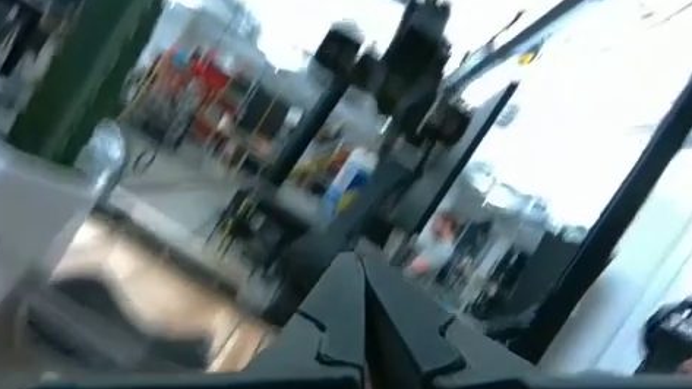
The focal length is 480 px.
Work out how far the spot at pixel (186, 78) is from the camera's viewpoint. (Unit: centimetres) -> 408
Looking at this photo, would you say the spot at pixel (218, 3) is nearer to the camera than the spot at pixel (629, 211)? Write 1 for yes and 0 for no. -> 0
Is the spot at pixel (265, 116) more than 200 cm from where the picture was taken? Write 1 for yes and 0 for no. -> 1
